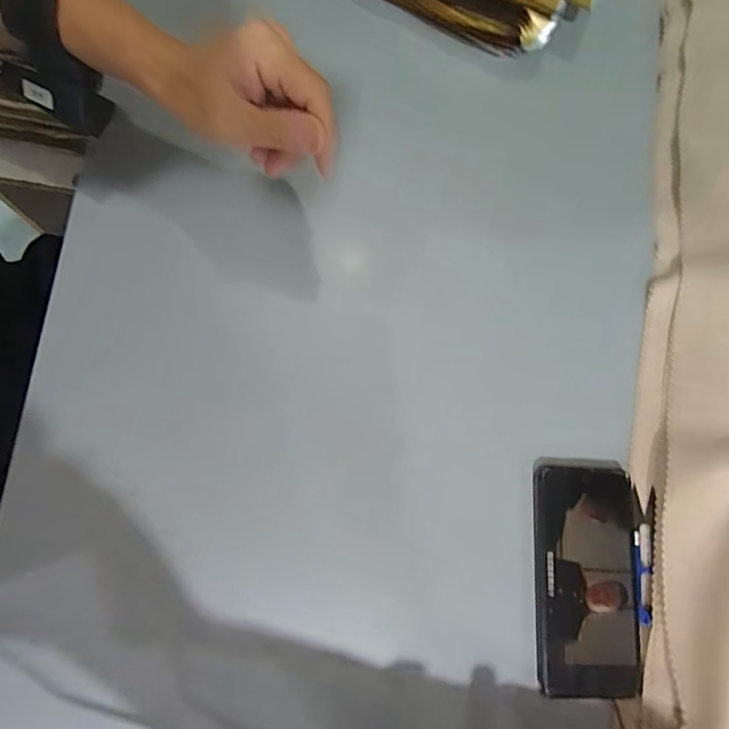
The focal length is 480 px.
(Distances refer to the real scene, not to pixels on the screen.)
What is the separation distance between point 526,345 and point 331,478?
211mm

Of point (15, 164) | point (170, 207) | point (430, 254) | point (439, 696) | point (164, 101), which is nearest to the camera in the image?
point (164, 101)

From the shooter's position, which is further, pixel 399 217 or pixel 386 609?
pixel 399 217

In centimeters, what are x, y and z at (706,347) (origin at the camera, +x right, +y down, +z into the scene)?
(29.1, -1.4, 40.6)

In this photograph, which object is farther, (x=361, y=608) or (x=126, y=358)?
(x=126, y=358)

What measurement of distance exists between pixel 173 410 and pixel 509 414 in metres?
0.297

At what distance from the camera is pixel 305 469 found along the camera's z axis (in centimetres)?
43.2

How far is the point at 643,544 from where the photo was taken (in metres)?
0.383

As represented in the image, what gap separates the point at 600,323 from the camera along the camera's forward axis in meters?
0.414

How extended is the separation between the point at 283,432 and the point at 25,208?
72.8 centimetres

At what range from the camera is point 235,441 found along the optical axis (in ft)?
1.416

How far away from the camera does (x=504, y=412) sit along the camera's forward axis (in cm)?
41.9

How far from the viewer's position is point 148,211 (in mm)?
399

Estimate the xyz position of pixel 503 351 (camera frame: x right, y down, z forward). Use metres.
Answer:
(0.124, -0.011, 0.425)

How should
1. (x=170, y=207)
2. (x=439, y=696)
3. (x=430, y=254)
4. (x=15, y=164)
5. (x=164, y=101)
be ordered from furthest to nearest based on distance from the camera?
(x=15, y=164)
(x=430, y=254)
(x=170, y=207)
(x=439, y=696)
(x=164, y=101)

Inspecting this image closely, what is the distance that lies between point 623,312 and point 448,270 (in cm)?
15.7

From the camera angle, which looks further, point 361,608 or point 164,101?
point 361,608

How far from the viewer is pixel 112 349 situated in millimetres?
412

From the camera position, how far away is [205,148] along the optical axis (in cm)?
41.2

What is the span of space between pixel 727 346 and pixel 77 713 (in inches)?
22.34

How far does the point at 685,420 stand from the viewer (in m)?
0.392

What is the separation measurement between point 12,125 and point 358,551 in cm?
80.4

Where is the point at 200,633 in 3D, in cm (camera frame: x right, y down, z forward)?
(-11.9, 19.6, 34.8)
